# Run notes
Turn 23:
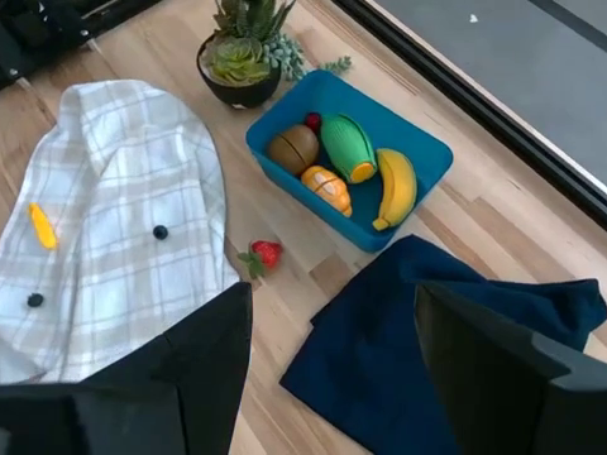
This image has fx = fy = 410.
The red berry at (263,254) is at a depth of 0.415 metres.
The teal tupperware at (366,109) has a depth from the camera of 0.450 metres.
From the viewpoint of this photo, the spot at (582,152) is 1.430 metres away.
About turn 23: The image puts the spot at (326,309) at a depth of 0.414 metres.
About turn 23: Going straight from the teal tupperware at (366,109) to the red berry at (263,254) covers 0.193 metres.
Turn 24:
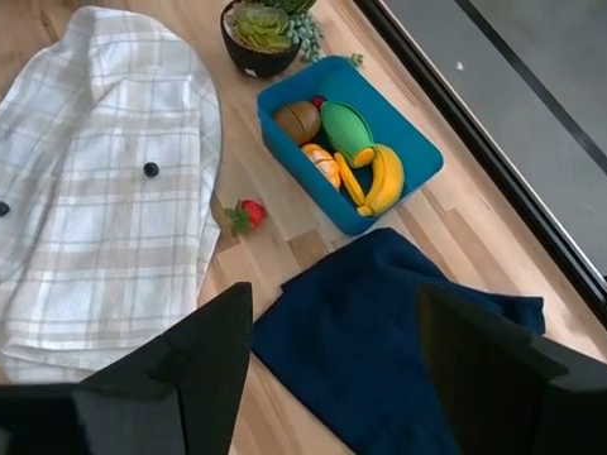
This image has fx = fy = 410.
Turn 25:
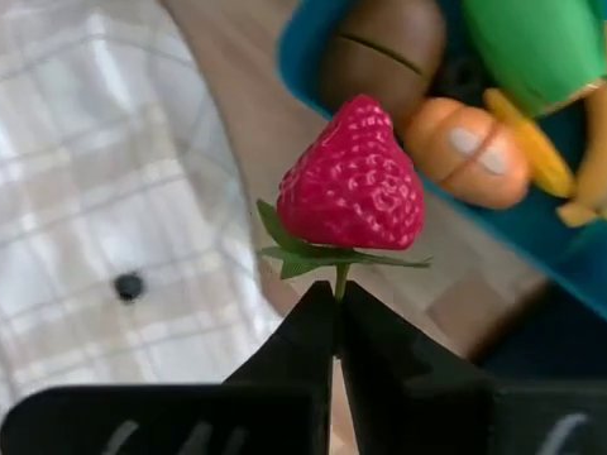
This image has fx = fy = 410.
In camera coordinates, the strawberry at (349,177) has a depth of 0.086 metres.
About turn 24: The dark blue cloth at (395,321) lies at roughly 0.411 metres from the camera.
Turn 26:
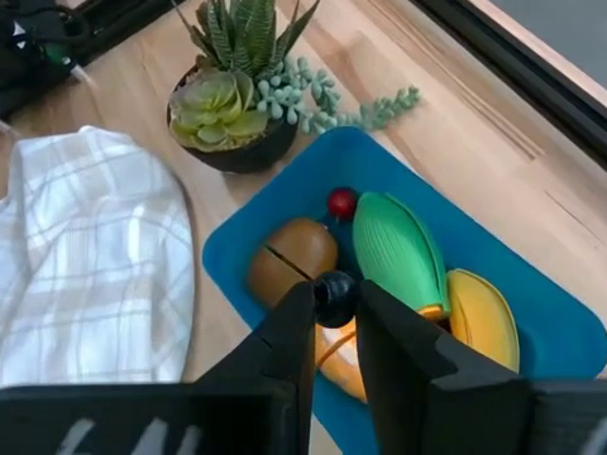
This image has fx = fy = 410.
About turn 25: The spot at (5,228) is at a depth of 0.214 metres.
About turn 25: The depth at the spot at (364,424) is 0.076 metres.
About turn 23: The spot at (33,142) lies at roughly 0.524 metres from the camera.
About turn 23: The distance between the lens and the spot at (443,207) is 0.455 metres.
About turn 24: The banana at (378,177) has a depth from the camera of 0.464 metres.
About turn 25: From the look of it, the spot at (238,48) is 0.221 metres from the camera.
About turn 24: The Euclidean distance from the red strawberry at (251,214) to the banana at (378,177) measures 0.151 metres.
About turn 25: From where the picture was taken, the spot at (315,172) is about 0.088 metres away.
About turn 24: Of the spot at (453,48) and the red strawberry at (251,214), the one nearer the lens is the red strawberry at (251,214).
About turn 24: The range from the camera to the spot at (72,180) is 0.419 metres.
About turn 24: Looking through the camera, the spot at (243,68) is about 0.509 metres away.
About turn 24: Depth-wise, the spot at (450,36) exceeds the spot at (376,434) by 1.545 metres.
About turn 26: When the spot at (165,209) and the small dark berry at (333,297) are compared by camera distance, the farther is the spot at (165,209).
